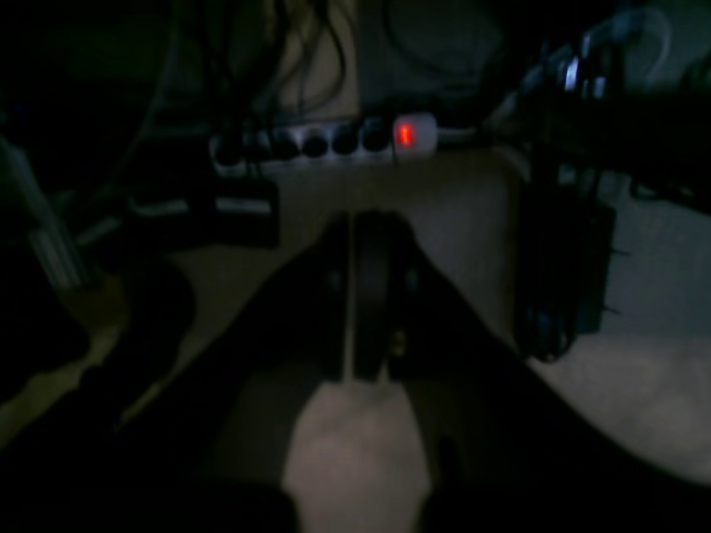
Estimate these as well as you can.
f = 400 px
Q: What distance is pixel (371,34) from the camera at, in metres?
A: It's about 0.550m away.
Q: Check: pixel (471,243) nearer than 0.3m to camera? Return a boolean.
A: False
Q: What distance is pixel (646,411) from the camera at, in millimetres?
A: It's roughly 635mm from the lens.
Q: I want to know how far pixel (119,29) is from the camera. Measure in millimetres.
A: Estimated at 577mm.
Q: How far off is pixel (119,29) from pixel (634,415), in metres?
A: Close to 0.983m.
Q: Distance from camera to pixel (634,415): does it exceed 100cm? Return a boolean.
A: False
